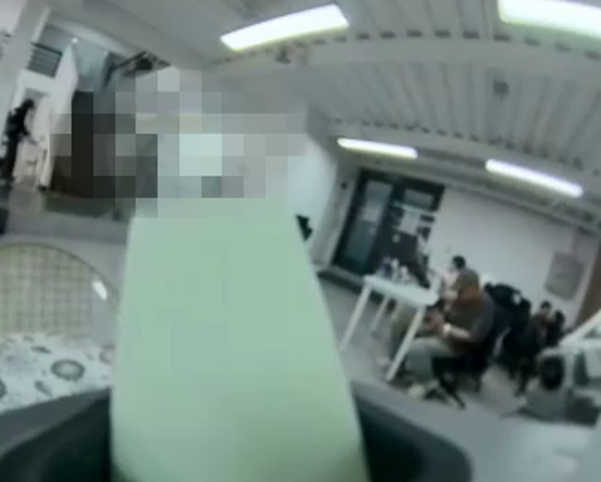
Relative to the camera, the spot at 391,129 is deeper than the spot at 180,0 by 2.1m.
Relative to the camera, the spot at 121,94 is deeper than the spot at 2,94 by 3.3m.
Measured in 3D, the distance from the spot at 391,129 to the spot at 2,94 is 5.1m.
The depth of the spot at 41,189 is 3.4m.
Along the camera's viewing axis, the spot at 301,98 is 4.1m out.
